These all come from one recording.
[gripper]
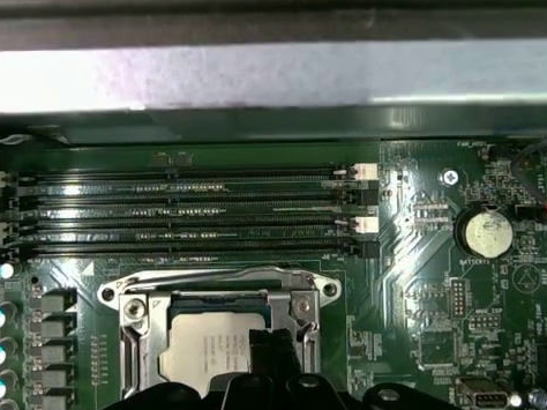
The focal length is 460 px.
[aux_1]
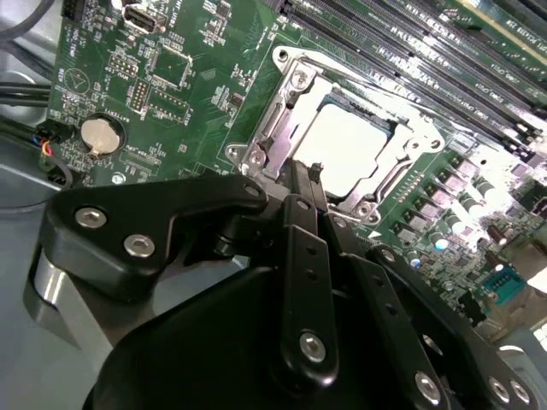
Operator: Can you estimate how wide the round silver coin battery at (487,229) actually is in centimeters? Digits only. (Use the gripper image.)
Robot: 2.1
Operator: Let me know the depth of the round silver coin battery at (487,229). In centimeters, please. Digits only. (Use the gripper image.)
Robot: 18.9
